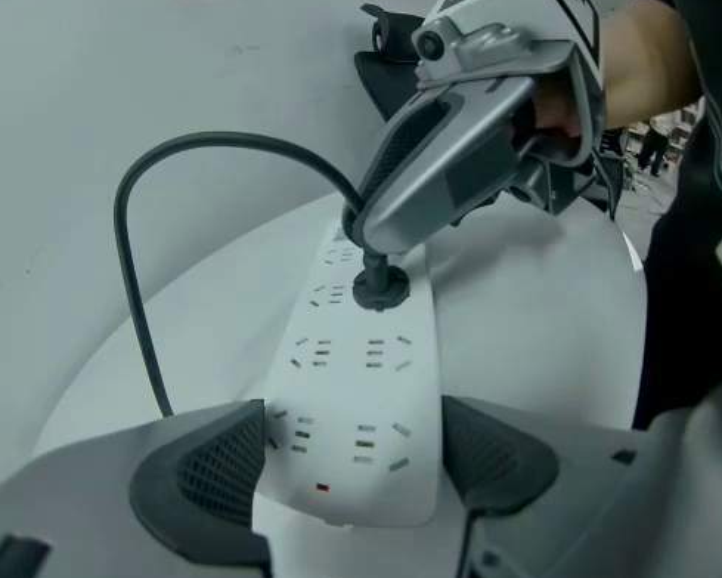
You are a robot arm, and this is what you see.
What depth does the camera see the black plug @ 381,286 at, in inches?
Close to 5.1in.

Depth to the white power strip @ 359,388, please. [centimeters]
Looks like 9.4cm.

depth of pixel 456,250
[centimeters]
Approximately 18.9cm.

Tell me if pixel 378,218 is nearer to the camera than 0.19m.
Yep

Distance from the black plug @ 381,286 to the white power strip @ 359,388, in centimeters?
5.9cm

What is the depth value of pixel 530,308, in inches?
Roughly 5.1in from the viewpoint.

